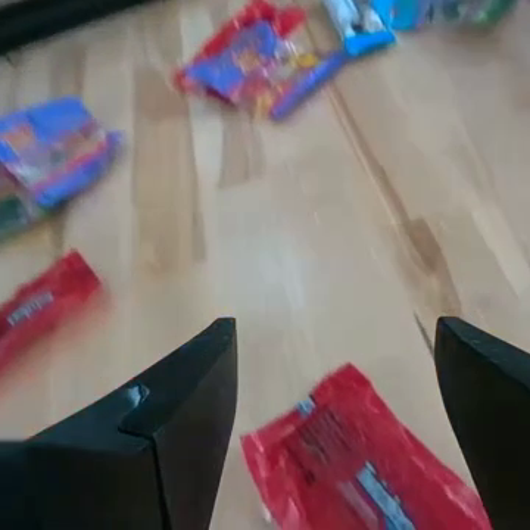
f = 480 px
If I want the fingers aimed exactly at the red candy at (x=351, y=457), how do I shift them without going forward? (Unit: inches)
0.2 in to the right, 2.8 in down
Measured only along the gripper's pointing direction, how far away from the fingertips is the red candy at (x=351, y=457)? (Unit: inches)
about 1.6 in
